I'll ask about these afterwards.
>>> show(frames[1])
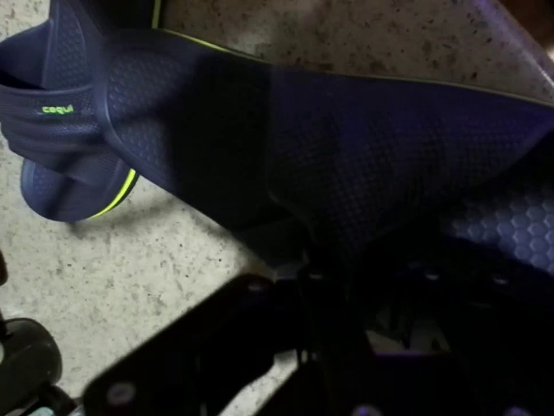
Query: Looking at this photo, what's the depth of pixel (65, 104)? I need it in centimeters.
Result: 27.4 cm
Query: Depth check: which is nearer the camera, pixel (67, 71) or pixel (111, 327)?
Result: pixel (67, 71)
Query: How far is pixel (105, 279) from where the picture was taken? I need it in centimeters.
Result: 40.2 cm
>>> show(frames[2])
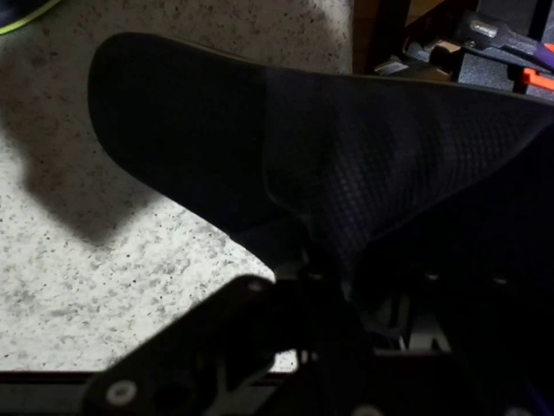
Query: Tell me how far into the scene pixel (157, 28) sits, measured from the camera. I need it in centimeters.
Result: 31.0 cm
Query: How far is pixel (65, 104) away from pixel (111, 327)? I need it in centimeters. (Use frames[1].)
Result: 23.8 cm
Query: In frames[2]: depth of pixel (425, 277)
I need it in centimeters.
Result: 12.4 cm
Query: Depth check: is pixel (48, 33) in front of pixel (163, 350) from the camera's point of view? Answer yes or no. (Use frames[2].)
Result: no
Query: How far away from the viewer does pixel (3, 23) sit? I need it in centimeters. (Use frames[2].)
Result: 29.0 cm
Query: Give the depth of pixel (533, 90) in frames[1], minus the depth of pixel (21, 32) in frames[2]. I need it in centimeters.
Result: -8.5 cm
